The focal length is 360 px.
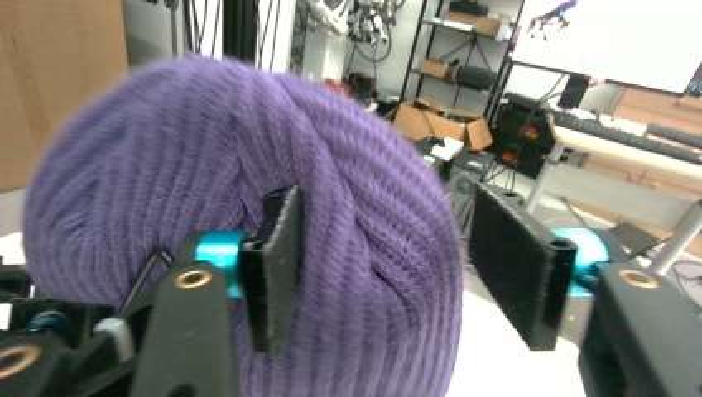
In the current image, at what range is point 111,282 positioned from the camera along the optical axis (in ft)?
0.42

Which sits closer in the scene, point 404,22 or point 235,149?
point 235,149

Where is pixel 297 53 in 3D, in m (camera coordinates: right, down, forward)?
(-0.437, -1.170, 2.916)

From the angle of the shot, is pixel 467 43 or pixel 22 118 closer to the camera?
pixel 22 118

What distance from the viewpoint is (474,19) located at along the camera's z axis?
268.9cm

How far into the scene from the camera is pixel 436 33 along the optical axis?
3.08m

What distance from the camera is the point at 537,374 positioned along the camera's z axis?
32.5 cm

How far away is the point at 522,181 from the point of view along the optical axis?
8.365 ft

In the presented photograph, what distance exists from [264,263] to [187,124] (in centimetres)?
7.1

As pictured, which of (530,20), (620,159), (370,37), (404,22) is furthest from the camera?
(404,22)

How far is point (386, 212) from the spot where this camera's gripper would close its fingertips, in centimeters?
0.5

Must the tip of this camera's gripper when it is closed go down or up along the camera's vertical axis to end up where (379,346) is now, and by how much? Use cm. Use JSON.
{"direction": "down", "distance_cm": 4.1}

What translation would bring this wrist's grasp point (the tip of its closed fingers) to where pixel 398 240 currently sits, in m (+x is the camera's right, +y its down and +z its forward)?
(0.006, 0.007, 0.003)

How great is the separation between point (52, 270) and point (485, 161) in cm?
176.1

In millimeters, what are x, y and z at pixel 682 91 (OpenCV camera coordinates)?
(1164, -372, 1255)

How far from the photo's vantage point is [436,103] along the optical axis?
10.027ft

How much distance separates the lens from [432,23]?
278.3 cm

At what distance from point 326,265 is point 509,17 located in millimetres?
3065

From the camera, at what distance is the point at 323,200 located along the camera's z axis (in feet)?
0.36

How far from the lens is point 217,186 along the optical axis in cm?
11.1

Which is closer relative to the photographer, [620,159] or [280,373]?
[280,373]

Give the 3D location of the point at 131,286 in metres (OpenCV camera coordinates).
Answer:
(-0.079, 0.032, 0.129)

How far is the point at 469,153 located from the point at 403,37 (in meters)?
1.82

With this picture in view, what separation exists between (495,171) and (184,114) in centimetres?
277.4

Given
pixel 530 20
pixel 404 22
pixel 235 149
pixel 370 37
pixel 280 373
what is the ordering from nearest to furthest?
pixel 280 373
pixel 235 149
pixel 530 20
pixel 370 37
pixel 404 22

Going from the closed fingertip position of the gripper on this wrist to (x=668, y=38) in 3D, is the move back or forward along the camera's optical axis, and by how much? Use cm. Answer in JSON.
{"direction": "forward", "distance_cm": 110.3}

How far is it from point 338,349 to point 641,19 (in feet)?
5.35
